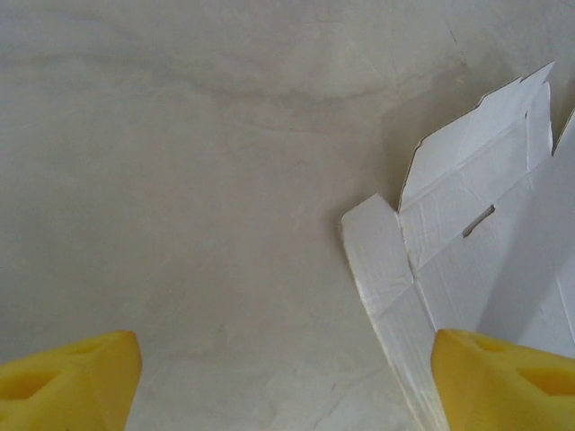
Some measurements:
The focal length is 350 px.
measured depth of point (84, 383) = 6.9 centimetres.
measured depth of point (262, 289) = 15.3 centimetres.
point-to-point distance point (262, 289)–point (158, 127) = 7.8 centimetres.
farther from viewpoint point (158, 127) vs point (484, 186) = Point (484, 186).
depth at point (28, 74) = 11.3 centimetres.
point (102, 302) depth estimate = 12.3 centimetres.
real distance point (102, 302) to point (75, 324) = 1.1 centimetres.
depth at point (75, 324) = 11.8 centimetres.
